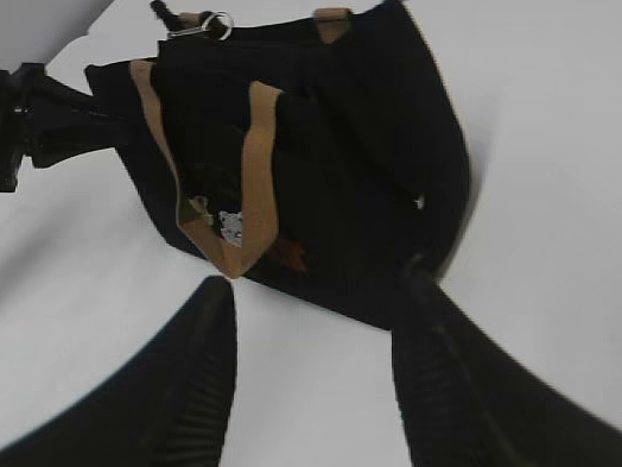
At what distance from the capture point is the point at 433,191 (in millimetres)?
413

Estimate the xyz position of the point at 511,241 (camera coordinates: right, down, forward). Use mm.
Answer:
(145, 6, 421)

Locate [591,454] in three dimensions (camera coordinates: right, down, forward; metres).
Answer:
(0.030, 0.024, 0.065)

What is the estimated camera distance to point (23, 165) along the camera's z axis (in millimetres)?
730

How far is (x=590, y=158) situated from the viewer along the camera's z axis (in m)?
0.44

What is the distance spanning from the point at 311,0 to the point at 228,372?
2.227 ft

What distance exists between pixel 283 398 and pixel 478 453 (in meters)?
0.36

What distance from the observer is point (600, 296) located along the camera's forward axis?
375 millimetres

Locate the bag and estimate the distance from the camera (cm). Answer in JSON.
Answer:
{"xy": [355, 150], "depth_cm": 37.7}

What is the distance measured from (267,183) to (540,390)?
0.30 m

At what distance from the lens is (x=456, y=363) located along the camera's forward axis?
0.09 m

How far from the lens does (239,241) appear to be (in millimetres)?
446

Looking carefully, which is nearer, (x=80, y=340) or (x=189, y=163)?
(x=189, y=163)

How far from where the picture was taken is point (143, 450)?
0.212ft

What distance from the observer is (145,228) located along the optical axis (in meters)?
0.57

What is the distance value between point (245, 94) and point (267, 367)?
0.658 feet

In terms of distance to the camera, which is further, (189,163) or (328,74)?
(189,163)

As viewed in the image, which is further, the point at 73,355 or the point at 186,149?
the point at 73,355
